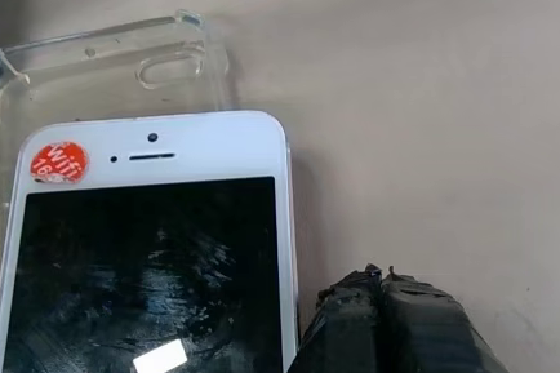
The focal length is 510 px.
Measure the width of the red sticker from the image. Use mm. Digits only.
13
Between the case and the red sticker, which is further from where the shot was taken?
case
